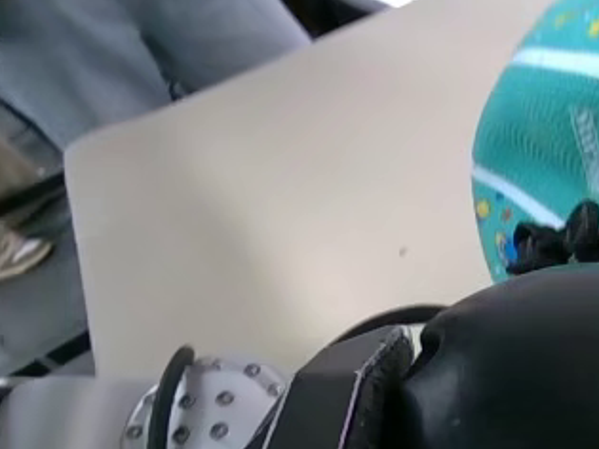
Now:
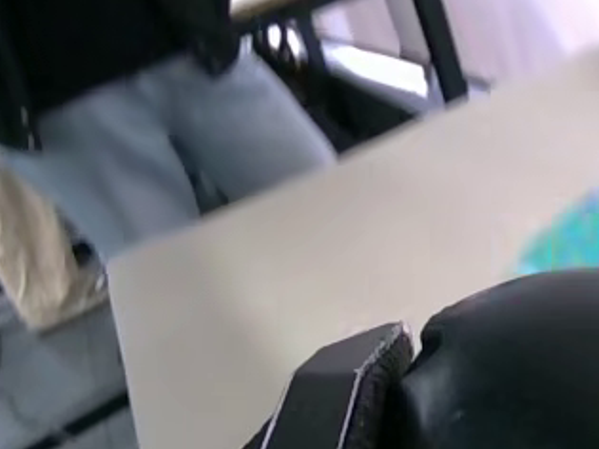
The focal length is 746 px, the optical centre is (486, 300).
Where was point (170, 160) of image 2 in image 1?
[141, 56]
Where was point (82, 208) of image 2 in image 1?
[42, 104]
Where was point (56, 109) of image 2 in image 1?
out of view
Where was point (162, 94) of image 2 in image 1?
out of view
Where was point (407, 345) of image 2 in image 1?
on the gripper
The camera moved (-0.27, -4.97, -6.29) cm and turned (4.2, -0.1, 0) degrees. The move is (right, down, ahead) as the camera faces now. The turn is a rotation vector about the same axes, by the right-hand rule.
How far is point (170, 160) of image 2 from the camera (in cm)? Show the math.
Same point in image 1: (141, 56)
Lens distortion: small
Without the rotation = (141, 56) rotated by (-4.2, 0.1, 0) degrees = (150, 115)
Shift in y = 115 - 160 = -45 px
Pixels from centre = 115 - 300 = -185 px
Depth = (focal length * move down - pixels from centre * move ahead) / shift = (746 * (-4.97) - (-185) * (-6.29)) / (-45) = (-3707.62 - 1163.65) / (-45) = -4871.27 / (-45) = 108.3 cm
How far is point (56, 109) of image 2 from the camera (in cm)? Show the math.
Same point in image 1: out of view, so can't triangulate
Depth: about 96.2 cm
